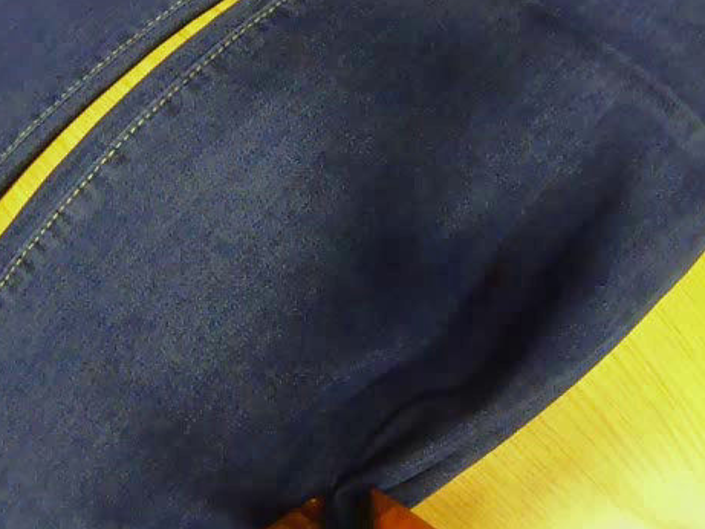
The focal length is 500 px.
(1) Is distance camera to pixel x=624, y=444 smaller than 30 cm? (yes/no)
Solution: Yes
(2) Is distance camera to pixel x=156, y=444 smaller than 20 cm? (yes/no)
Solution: Yes
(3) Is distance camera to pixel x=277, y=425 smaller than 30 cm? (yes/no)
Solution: Yes
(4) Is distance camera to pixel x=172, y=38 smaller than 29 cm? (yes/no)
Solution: Yes
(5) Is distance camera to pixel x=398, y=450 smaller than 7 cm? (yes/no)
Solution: No
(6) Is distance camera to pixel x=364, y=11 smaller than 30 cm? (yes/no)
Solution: Yes
